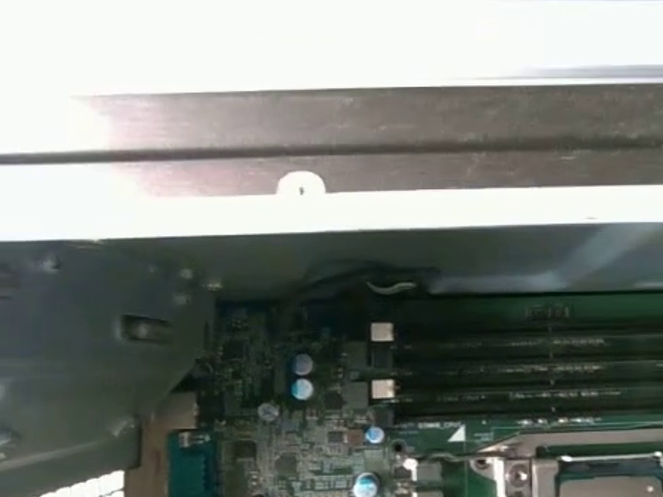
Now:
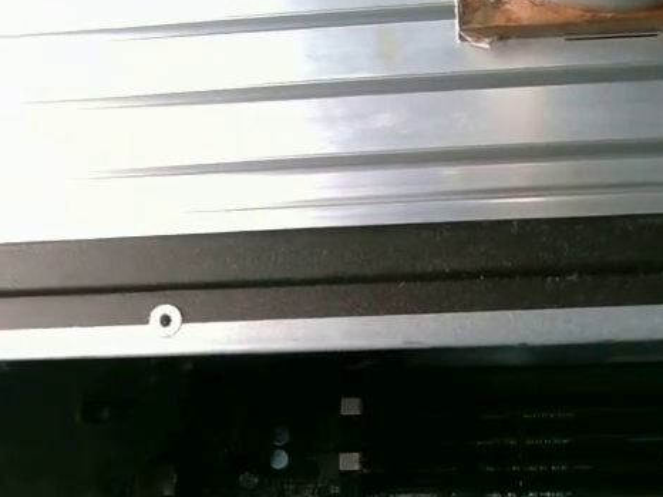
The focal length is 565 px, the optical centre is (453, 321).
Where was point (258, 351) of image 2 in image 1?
[411, 226]
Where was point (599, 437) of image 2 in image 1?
[629, 363]
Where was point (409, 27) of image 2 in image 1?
out of view
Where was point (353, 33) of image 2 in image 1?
out of view
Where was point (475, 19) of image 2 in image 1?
out of view
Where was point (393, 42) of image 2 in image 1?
out of view
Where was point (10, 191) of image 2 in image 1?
out of view
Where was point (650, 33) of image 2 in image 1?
out of view
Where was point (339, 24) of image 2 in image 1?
out of view
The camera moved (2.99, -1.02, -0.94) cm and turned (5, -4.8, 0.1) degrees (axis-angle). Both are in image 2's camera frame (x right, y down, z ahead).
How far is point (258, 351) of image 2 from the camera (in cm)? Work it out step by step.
Match in image 1: (411, 226)
Lens distortion: small
Corrected for the turn = (411, 226) rotated by (-5, 4.8, -0.1) degrees = (459, 276)
Disparity in x = 459 - 258 = 201 px
Pixels from centre = 459 - 453 = 6 px
Depth = (focal length × move right - pixels from centre × move ahead) / disparity = (565 × 2.99 - 6 × (-0.94)) / 201 = (1689.35 - (-5.64)) / 201 = 1694.99 / 201 = 8.4 cm
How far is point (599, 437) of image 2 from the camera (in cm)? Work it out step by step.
Match in image 1: (629, 363)
Lens distortion: small
Corrected for the turn = (629, 363) rotated by (-5, 4.8, -0.1) degrees = (685, 415)
Disparity in x = 685 - 599 = 86 px
Pixels from centre = 685 - 453 = 232 px
Depth = (focal length × move right - pixels from centre × move ahead) / disparity = (565 × 2.99 - 232 × (-0.94)) / 86 = (1689.35 - (-218.08)) / 86 = 1907.43 / 86 = 22.2 cm
